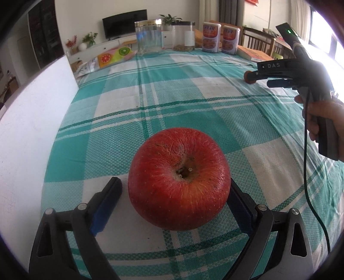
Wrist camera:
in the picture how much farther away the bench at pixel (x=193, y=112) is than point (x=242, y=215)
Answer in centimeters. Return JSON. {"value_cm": 10.7}
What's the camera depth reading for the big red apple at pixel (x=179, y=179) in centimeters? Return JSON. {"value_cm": 7.3}
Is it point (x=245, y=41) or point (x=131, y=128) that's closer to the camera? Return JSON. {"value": "point (x=131, y=128)"}
